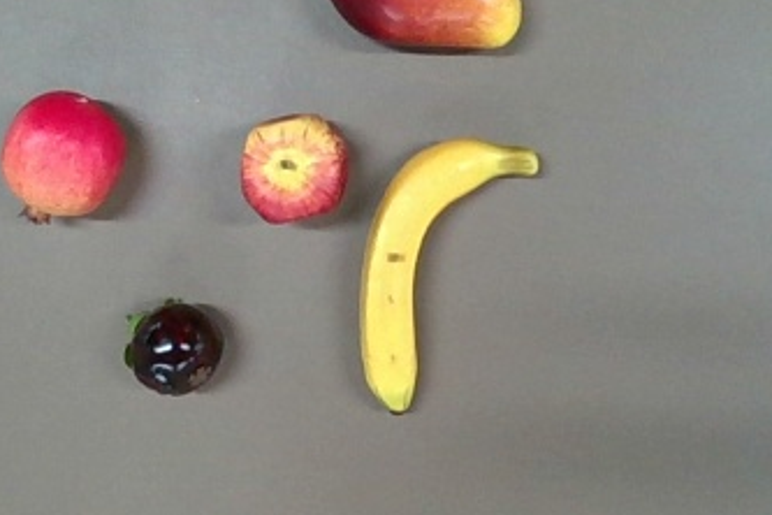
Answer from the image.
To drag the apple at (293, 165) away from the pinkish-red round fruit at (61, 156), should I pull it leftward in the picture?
No
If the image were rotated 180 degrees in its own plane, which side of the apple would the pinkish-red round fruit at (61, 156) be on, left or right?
Right
